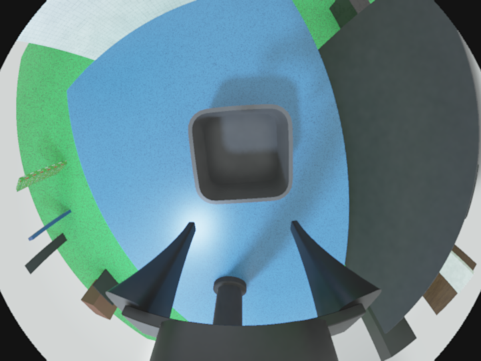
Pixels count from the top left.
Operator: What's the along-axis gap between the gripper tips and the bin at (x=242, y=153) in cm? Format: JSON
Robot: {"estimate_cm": 16.6}
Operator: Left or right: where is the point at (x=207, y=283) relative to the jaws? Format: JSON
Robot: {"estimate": "left"}
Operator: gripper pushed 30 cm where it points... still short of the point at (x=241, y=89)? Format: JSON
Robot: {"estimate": false}
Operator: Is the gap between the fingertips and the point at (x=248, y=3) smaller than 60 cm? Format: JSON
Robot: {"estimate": true}
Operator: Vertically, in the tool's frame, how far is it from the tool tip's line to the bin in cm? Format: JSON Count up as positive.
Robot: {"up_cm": 3.0}
